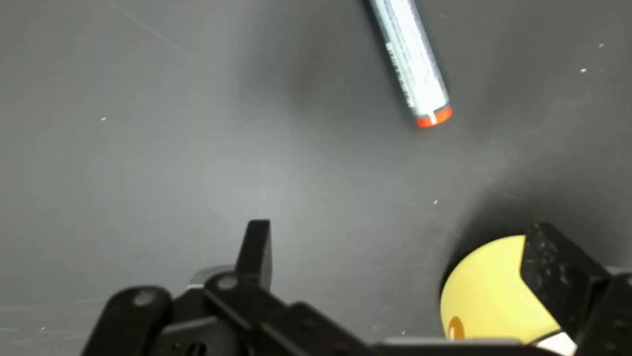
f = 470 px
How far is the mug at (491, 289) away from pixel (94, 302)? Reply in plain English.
Roughly 23 centimetres in a straight line.
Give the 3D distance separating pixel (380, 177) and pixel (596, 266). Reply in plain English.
Best guess: 13 centimetres.
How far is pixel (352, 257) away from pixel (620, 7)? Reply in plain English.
Just about 18 centimetres.
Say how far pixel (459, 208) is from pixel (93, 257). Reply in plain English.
About 21 centimetres, straight-line.
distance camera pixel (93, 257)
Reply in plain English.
It's about 28 centimetres away.
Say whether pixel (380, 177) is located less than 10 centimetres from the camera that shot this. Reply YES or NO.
NO.
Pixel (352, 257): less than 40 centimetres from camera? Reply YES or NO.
YES.
